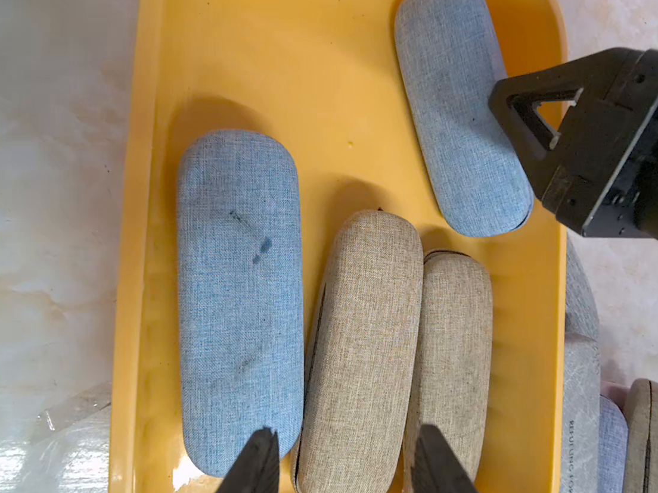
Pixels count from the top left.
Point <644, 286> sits 430 millimeters from the camera.
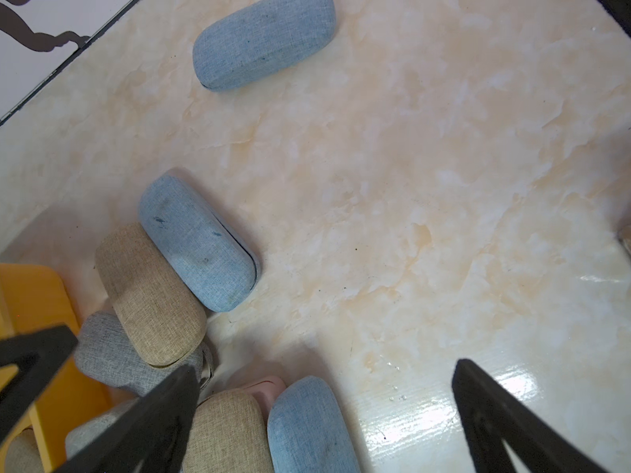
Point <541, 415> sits 196 millimeters from the camera.
